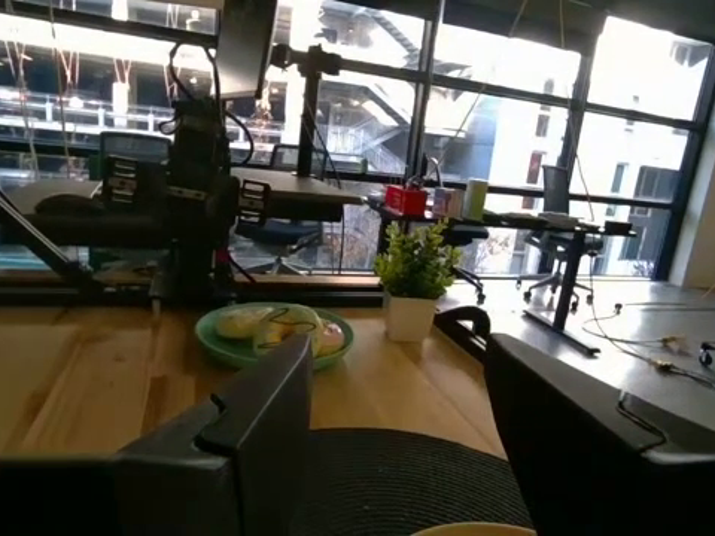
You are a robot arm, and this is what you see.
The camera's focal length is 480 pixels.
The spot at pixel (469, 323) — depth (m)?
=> 0.743 m
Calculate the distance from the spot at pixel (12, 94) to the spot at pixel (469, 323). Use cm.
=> 325.1 cm
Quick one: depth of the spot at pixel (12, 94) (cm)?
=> 284.5 cm
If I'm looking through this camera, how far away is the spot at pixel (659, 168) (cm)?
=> 414.4 cm
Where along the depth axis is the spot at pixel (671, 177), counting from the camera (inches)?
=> 165.4 in
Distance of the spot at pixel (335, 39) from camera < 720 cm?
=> yes
